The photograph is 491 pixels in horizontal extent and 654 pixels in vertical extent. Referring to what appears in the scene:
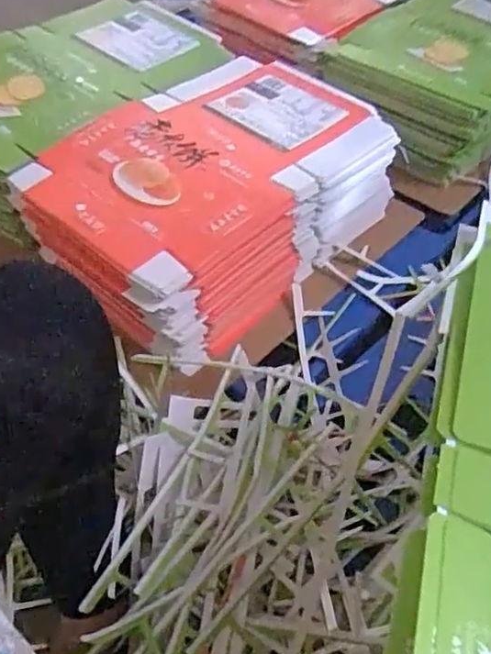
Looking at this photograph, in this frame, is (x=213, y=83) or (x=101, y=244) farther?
(x=213, y=83)

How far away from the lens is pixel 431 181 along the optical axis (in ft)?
3.29

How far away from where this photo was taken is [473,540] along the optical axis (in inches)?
12.05

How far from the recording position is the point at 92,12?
1.06m

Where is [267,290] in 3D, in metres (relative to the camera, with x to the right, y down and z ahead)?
(0.030, -0.049, 0.815)

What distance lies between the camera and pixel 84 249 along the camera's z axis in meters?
0.73

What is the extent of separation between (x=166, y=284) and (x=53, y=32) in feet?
2.09

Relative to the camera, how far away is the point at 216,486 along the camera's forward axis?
610 millimetres

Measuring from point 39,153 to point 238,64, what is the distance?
348 millimetres

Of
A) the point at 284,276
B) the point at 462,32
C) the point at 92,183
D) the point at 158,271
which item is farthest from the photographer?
the point at 462,32

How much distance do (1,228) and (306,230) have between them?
0.50 metres

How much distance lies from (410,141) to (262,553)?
0.74 metres

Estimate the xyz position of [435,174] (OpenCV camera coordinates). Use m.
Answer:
(0.315, -0.252, 1.006)

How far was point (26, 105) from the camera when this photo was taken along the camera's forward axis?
88.8 centimetres

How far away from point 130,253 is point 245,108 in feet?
1.03

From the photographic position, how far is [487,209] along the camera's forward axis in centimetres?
44.7

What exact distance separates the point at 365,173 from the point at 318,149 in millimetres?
75

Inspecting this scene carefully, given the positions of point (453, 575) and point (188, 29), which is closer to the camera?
point (453, 575)

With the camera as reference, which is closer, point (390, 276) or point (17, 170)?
point (17, 170)

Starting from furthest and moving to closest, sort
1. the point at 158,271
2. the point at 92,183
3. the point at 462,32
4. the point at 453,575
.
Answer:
the point at 462,32, the point at 92,183, the point at 158,271, the point at 453,575

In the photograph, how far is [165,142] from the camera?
0.80m

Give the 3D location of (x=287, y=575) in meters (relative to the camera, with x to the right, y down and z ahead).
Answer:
(0.040, 0.233, 0.557)

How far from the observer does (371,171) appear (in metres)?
0.84
